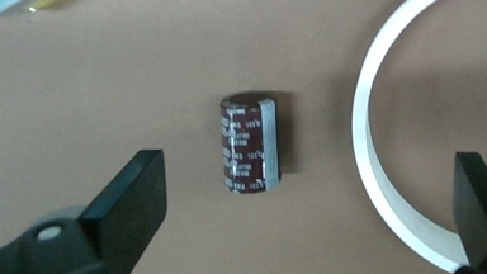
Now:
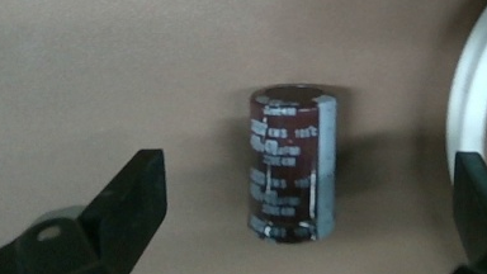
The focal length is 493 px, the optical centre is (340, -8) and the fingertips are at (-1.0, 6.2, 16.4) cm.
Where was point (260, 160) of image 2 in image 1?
[226, 141]
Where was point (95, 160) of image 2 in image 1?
[127, 143]
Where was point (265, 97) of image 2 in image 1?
[228, 102]
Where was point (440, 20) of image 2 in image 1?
[347, 45]
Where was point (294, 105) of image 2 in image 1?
[244, 107]
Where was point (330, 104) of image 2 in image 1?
[269, 105]
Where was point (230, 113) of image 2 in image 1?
[212, 109]
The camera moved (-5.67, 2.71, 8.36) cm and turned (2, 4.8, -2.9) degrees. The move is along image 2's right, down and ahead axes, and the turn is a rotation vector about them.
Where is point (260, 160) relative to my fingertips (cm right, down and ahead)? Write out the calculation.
In image 1: (226, 141)
Lens distortion: small
Without the rotation = (226, 141) rotated by (-2, -4.8, 2.9) degrees = (172, 157)
Shift in x = 172 − 260 = -88 px
Pixels from centre = 172 − 340 = -168 px
Depth = (focal length × move right − pixels from centre × move ahead) / shift = (493 × (-5.67) − (-168) × 8.36) / (-88) = (-2795.31 − (-1404.48)) / (-88) = -1390.83 / (-88) = 15.8 cm
Right of the camera = (x − centre x) × depth / focal length = (260 − 340) × 15.8 / 493 = -2.6 cm
Down from the camera = (y − centre y) × depth / focal length = (160 − (-8)) × 15.8 / 493 = 5.4 cm
Offset = (right, down, depth) − fingertips = (-2.6, 5.4, 15.8) − (-1.0, 6.2, 16.4) = (-1.6, -0.8, -0.6) cm
Is that point where the fingertips would close? yes
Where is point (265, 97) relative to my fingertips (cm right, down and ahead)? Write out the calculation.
In image 1: (228, 102)
Lens distortion: small
Without the rotation = (228, 102) rotated by (-2, -4.8, 2.9) degrees = (176, 116)
Shift in x = 176 − 265 = -89 px
Pixels from centre = 176 − 340 = -164 px
Depth = (focal length × move right − pixels from centre × move ahead) / shift = (493 × (-5.67) − (-164) × 8.36) / (-89) = (-2795.31 − (-1371.04)) / (-89) = -1424.27 / (-89) = 16.0 cm
Right of the camera = (x − centre x) × depth / focal length = (265 − 340) × 16.0 / 493 = -2.4 cm
Down from the camera = (y − centre y) × depth / focal length = (97 − (-8)) × 16.0 / 493 = 3.4 cm
Offset = (right, down, depth) − fingertips = (-2.4, 3.4, 16.0) − (-1.0, 6.2, 16.4) = (-1.4, -2.8, -0.4) cm
Is that point where the fingertips would close? no
